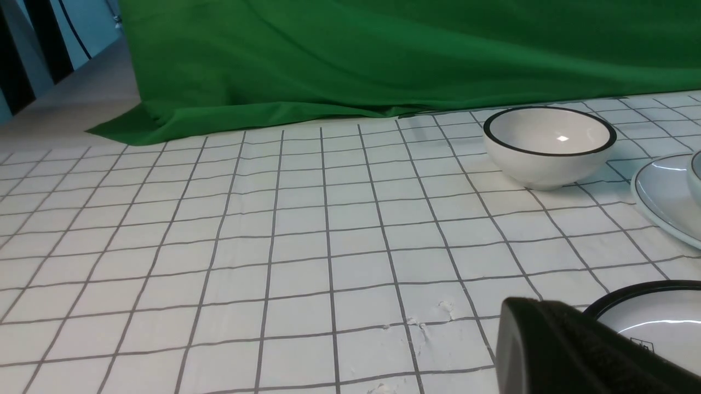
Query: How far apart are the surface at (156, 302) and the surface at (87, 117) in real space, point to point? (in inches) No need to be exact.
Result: ~17 in
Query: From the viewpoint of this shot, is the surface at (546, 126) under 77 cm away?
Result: yes
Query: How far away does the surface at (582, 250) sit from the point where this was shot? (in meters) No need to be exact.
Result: ~0.39 m
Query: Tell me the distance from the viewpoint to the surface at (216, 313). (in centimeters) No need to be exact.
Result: ~35 cm
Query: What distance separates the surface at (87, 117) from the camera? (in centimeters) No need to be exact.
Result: ~69 cm
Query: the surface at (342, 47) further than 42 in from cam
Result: no
